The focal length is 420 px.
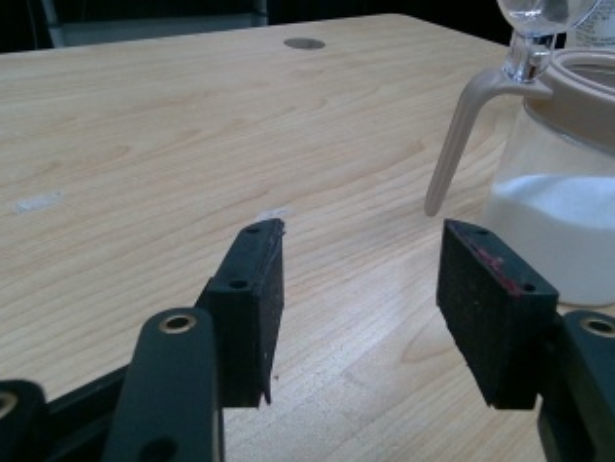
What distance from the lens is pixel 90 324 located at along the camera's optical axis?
17.1 centimetres

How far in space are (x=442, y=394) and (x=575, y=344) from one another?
0.335ft

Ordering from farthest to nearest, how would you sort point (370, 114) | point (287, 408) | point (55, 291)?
point (370, 114) > point (55, 291) > point (287, 408)

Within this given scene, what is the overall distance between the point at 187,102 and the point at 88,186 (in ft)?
0.42

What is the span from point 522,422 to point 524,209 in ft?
0.29

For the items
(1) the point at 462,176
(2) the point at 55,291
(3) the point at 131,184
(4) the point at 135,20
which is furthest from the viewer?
(4) the point at 135,20

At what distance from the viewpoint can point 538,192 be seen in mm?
176

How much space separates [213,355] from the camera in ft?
0.20

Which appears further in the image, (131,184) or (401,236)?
(131,184)

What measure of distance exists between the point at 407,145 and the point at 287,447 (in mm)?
231

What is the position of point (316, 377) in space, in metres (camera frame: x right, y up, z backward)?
(0.003, -0.054, -0.157)

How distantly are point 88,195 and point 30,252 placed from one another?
48mm

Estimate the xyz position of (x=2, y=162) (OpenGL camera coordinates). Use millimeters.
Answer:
(-184, 41, -260)

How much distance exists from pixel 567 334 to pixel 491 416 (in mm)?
100

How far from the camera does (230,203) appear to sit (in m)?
0.24

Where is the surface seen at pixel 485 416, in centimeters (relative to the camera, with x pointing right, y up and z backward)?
(6.3, -6.6, -14.7)

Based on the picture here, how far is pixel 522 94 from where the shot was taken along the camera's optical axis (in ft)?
0.53

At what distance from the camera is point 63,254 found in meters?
0.20

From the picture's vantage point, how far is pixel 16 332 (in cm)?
16.6

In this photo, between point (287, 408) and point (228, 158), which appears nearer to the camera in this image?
point (287, 408)

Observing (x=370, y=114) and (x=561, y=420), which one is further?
(x=370, y=114)

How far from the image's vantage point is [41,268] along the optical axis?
0.635 ft

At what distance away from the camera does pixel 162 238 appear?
213 millimetres
